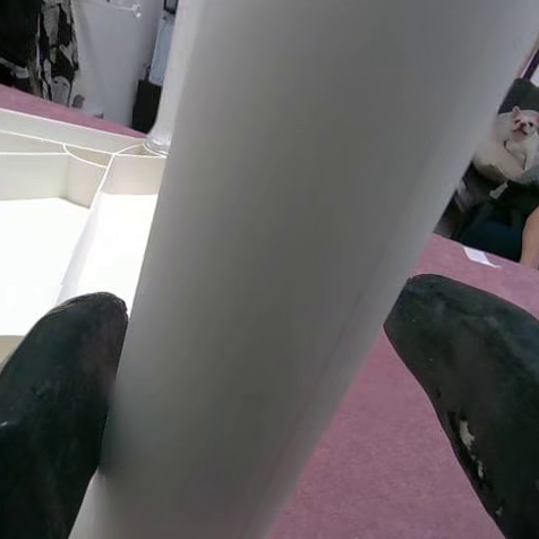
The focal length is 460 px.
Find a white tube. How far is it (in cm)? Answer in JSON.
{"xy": [335, 113], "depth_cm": 5.2}
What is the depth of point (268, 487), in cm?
7.2
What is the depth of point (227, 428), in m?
0.065
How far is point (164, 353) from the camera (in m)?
0.065
